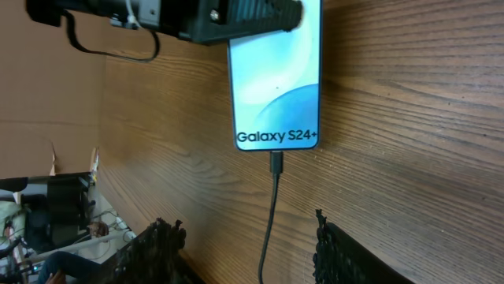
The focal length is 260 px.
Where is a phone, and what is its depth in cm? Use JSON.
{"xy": [273, 58], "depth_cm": 20.7}
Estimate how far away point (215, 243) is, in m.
0.42
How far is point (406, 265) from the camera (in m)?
0.24
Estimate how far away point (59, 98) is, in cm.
68.6
